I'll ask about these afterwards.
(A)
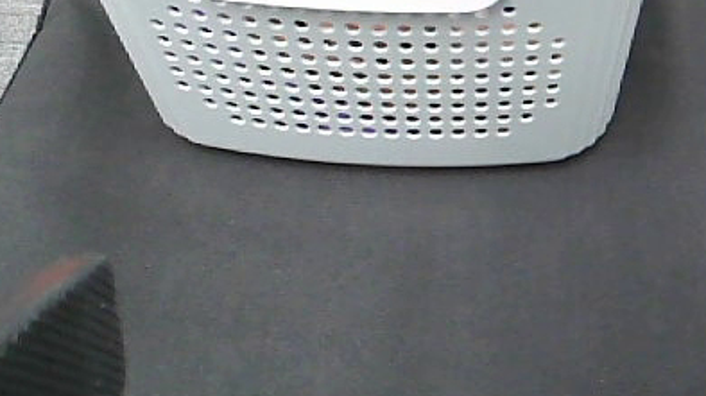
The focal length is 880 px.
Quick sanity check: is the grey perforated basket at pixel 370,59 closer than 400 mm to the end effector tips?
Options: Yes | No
Yes

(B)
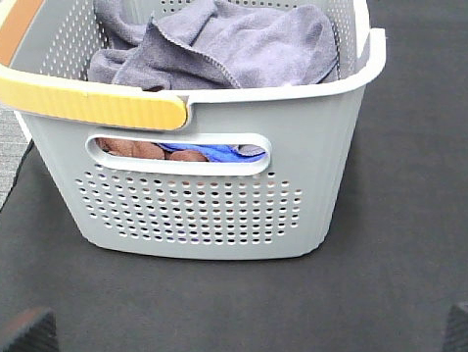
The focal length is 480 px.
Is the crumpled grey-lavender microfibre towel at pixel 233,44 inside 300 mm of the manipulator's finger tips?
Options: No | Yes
No

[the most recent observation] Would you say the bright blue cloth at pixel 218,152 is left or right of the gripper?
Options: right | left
left

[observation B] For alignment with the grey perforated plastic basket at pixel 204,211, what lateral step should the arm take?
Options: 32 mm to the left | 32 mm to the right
32 mm to the left

